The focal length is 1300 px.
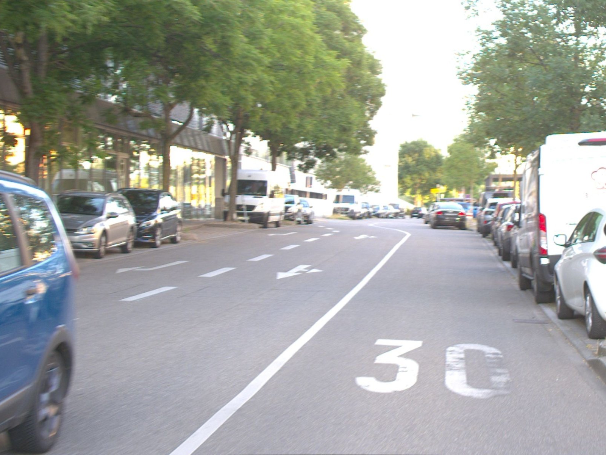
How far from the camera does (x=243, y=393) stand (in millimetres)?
10770

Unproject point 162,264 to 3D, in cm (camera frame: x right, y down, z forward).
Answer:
(-323, 84, 2981)

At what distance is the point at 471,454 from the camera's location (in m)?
8.45

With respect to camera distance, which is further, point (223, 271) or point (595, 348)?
point (223, 271)

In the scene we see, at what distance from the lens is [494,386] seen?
1155 cm

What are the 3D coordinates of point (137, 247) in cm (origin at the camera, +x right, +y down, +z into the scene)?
(-403, 48, 3173)

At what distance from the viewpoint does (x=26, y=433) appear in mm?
7126

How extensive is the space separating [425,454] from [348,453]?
1.67 feet

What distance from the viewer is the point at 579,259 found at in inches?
659

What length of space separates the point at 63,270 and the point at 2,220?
3.06 feet

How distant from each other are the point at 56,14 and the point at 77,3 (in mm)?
347

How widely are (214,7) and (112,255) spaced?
7818 mm

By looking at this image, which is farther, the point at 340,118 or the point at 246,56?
the point at 340,118

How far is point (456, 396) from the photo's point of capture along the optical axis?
1094cm

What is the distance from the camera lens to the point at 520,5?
2496 centimetres

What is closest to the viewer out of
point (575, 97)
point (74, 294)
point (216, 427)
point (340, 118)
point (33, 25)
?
point (74, 294)

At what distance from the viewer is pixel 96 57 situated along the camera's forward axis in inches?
1148

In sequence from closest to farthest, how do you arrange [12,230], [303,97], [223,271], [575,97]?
[12,230]
[575,97]
[223,271]
[303,97]

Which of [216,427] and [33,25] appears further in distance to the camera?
[33,25]

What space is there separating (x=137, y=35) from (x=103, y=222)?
14.0 ft

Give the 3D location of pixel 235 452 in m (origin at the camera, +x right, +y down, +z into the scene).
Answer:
(-0.43, 1.43, 8.30)

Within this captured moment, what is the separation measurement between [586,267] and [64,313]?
9672 millimetres

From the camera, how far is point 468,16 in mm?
26277
